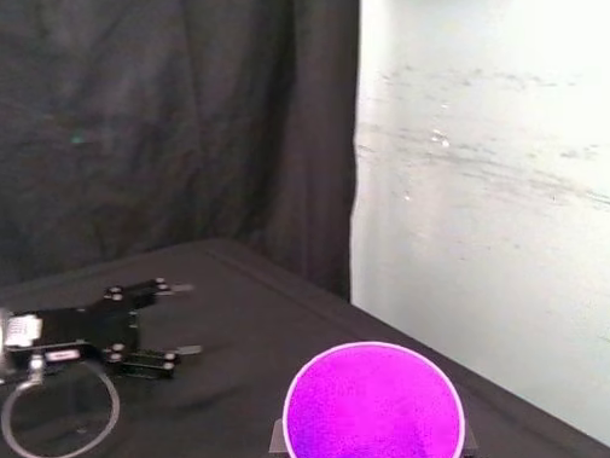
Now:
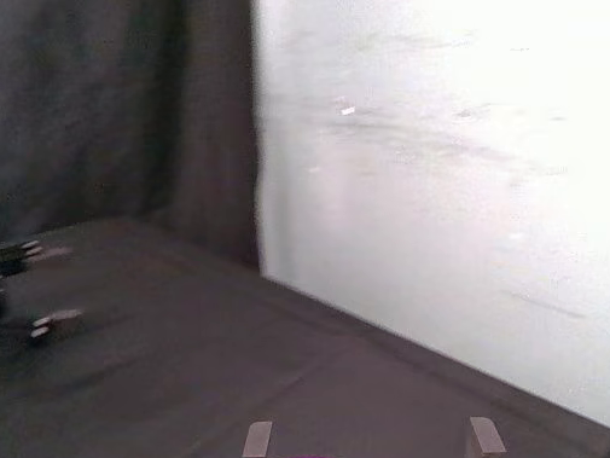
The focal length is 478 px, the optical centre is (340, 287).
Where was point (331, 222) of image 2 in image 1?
[421, 251]
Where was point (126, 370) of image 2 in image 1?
[232, 397]
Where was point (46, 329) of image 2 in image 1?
[173, 364]
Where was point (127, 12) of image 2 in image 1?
[243, 52]
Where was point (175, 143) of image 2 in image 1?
[276, 170]
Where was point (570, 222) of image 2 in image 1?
out of view
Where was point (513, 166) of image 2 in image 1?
out of view
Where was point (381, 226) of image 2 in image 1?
[472, 259]
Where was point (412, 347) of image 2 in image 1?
[507, 398]
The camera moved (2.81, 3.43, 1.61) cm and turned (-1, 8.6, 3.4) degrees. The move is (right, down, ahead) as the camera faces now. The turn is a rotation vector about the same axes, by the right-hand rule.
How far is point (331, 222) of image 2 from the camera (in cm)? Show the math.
Match in image 1: (421, 251)
Lens distortion: small
With the camera's turn undone = (421, 251) rotated by (1, -8.6, -3.4) degrees = (346, 241)
Parallax in y = 241 - 222 = 19 px
Pixels from centre = 241 - 287 = -46 px
Depth = (focal length * move down - pixels from centre * move ahead) / parallax = (478 * 3.43 - (-46) * 1.61) / 19 = (1639.54 - (-74.06)) / 19 = 1713.6 / 19 = 90.2 cm
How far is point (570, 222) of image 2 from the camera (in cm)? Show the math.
Match in image 1: out of view, so can't triangulate
Estimated depth: about 60.3 cm
